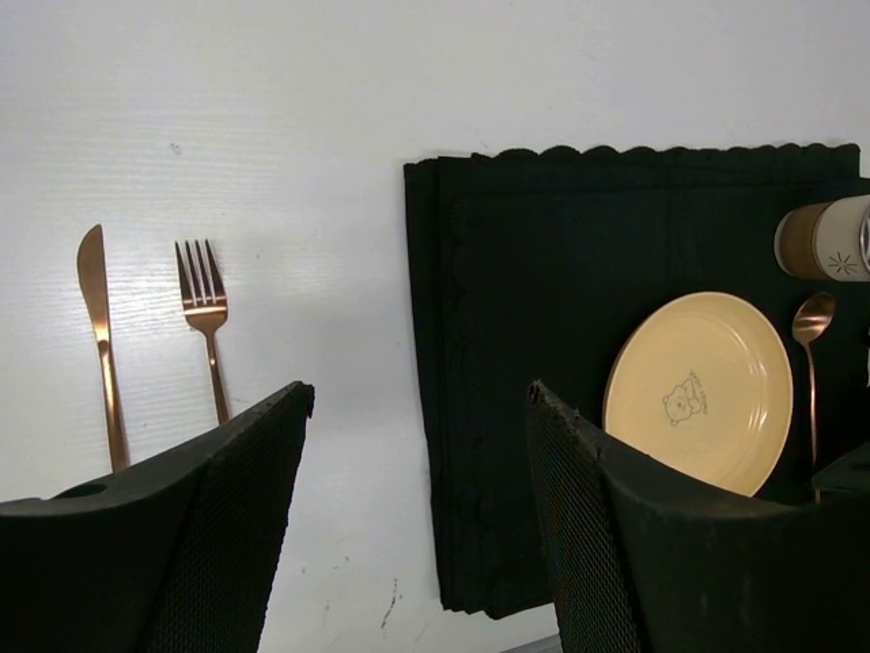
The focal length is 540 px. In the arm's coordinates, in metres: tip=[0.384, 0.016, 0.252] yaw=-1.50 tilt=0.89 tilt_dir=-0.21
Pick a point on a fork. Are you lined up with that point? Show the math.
Fork: at (204, 295)
Where the gripper would land if lowered straight down: (321, 342)
Gap right in the picture ≈ -0.076 m
Gap up in the picture ≈ 0.032 m
Picture right, in the arm's axes = (cos(yaw), sin(yaw)) = (cos(-1.50), sin(-1.50)) = (0.071, -0.997)
Picture up, in the arm's axes = (-sin(yaw), cos(yaw)) = (0.997, 0.071)
Move = gap right · picture right + gap up · picture up = -0.076 · (0.071, -0.997) + 0.032 · (0.997, 0.071) = (0.027, 0.078) m
Target = tip + move = (0.384, 0.016) + (0.027, 0.078) = (0.411, 0.094) m
Length of the move = √(0.027² + 0.078²) = 0.083 m
Lined up (within 0.02 m)? 0.083 ≥ 0.02, so no
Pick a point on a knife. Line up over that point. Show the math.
Knife: at (91, 255)
Where the gripper would land if lowered straight down: (321, 342)
Gap right in the picture ≈ -0.140 m
Gap up in the picture ≈ 0.057 m
Picture right, in the arm's axes = (cos(yaw), sin(yaw)) = (cos(-1.50), sin(-1.50)) = (0.071, -0.997)
Picture up, in the arm's axes = (-sin(yaw), cos(yaw)) = (0.997, 0.071)
Move = gap right · picture right + gap up · picture up = -0.140 · (0.071, -0.997) + 0.057 · (0.997, 0.071) = (0.047, 0.144) m
Target = tip + move = (0.384, 0.016) + (0.047, 0.144) = (0.431, 0.160) m
Length of the move = √(0.047² + 0.144²) = 0.151 m
Lined up before moving (within 0.02 m)? 0.151 ≥ 0.02, so no
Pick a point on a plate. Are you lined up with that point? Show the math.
Plate: at (699, 387)
Where the gripper would land if lowered straight down: (321, 342)
Gap right in the picture ≈ 0.331 m
Gap up in the picture ≈ -0.045 m
Picture right, in the arm's axes = (cos(yaw), sin(yaw)) = (cos(-1.50), sin(-1.50)) = (0.071, -0.997)
Picture up, in the arm's axes = (-sin(yaw), cos(yaw)) = (0.997, 0.071)
Move = gap right · picture right + gap up · picture up = 0.331 · (0.071, -0.997) + (-0.045) · (0.997, 0.071) = (-0.021, -0.333) m
Target = tip + move = (0.384, 0.016) + (-0.021, -0.333) = (0.363, -0.317) m
Length of the move = √((-0.021)² + (-0.333)²) = 0.334 m
Lined up (within 0.02 m)? 0.334 ≥ 0.02, so no
